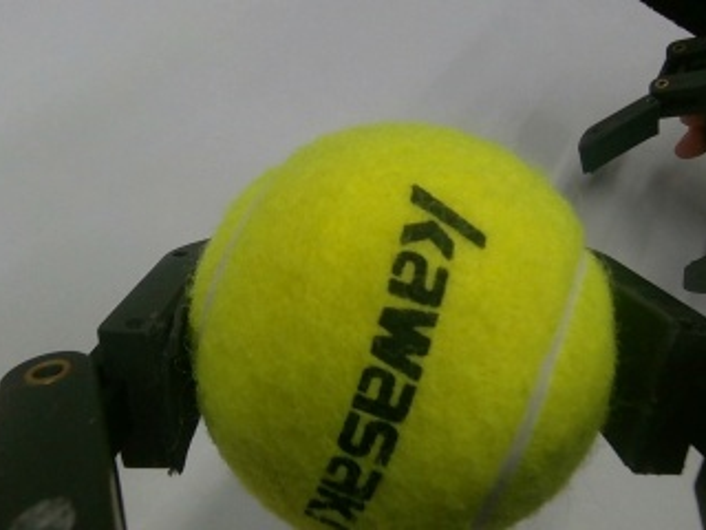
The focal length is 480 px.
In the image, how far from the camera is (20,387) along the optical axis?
64mm

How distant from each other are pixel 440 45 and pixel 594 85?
10.7 cm

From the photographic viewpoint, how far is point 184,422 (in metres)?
0.080

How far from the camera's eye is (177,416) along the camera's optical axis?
0.254ft

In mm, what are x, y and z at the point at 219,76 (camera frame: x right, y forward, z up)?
(-68, 242, 97)

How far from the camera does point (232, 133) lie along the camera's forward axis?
230mm

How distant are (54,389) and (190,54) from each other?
22.2 cm

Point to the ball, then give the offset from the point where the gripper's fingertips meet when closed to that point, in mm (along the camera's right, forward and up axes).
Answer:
(393,332), offset (-1, -69, -4)

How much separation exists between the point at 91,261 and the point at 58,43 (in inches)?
4.67

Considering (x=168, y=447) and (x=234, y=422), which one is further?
(x=168, y=447)

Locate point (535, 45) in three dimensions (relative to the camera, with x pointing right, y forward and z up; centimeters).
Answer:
(11.8, 31.6, 14.3)

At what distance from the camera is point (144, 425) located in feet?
0.239

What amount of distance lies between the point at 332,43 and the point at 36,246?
0.186 meters

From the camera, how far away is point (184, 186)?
21.1 cm

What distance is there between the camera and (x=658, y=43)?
35.3cm

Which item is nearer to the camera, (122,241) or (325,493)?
(325,493)

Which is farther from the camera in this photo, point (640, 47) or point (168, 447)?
point (640, 47)

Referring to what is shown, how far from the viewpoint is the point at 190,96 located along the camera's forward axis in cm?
23.2
